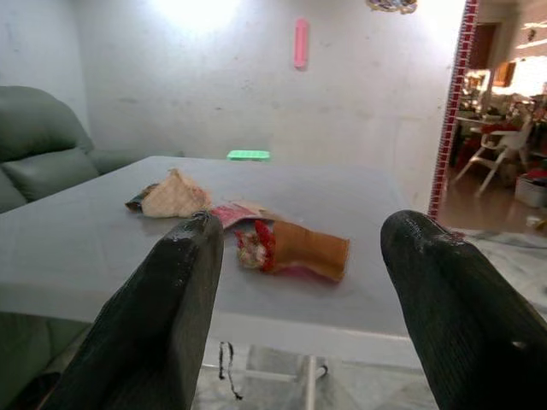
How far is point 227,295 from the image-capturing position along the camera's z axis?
1.277ft

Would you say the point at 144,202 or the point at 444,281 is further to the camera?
the point at 144,202

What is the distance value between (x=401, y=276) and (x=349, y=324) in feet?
0.92

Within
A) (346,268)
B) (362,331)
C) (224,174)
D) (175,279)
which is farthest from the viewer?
(224,174)

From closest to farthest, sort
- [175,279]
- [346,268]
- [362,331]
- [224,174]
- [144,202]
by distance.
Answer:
1. [175,279]
2. [362,331]
3. [346,268]
4. [144,202]
5. [224,174]

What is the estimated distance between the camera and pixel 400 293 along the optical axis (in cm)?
9.0

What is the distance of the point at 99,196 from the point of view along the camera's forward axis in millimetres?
774

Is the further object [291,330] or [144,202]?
[144,202]

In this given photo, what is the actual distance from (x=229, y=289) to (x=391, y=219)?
0.33m

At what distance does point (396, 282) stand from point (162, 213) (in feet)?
1.85

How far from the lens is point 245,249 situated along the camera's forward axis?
17.98 inches

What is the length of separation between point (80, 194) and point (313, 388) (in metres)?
0.71

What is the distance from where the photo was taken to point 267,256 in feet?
1.46

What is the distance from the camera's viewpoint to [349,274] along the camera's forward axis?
1.410ft

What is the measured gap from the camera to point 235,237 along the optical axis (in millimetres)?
537

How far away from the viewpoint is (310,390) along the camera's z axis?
0.83m

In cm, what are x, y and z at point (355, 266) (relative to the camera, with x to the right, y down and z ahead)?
(11.0, 8.7, 45.2)

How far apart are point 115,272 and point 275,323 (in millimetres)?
219

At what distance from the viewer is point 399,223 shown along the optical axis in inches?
3.68

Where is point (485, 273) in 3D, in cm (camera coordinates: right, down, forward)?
(4.0, 1.4, 6.5)

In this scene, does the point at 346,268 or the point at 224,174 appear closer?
the point at 346,268

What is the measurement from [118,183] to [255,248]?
0.57m

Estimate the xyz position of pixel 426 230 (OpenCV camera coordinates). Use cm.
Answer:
(3.7, 0.7, 8.3)
